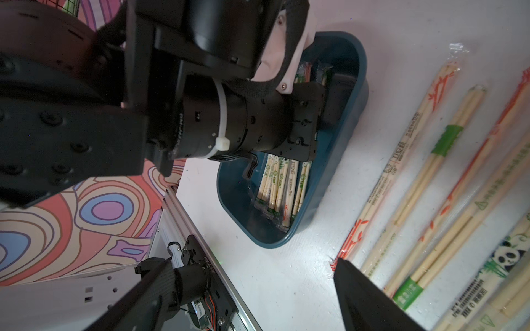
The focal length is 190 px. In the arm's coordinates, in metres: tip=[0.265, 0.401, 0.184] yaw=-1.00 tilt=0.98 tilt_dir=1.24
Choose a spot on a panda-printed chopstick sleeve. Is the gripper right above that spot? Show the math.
Panda-printed chopstick sleeve: pixel (475, 302)
Going straight down, the gripper lands at: (355, 242)
Offset right in the image ≈ 0.084 m
Offset up in the image ≈ -0.035 m
Image right, in the arm's axes = (cos(yaw), sin(yaw)) = (cos(-1.00), sin(-1.00)) = (0.540, -0.841)
Image up, in the arm's axes = (-sin(yaw), cos(yaw)) = (0.841, 0.540)
Move = offset right × image right + offset up × image up = 0.084 × (0.540, -0.841) + (-0.035) × (0.841, 0.540) = (0.016, -0.090) m
Target = tip + move = (0.265, 0.401) + (0.016, -0.090) = (0.281, 0.311) m
Distance to move = √(0.016² + (-0.090)²) = 0.091 m
Lined up (within 0.02 m)? 0.091 ≥ 0.02, so no
